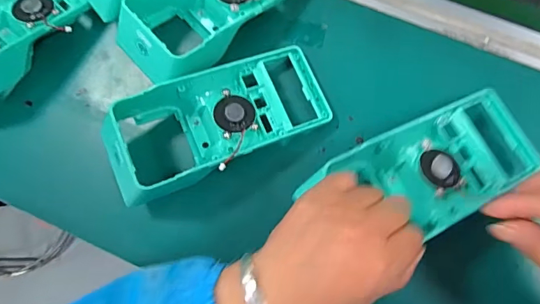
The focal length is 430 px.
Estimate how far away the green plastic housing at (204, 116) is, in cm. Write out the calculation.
Edge pixels: (109, 162), (317, 79)
Actual span ≈ 19.2 cm
Apparent span = sqrt((317 - 109)^2 + (162 - 79)^2) = 224 px
Depth = focal length * actual span / apparent span = 430 * 19.2 / 224 = 36.9 cm
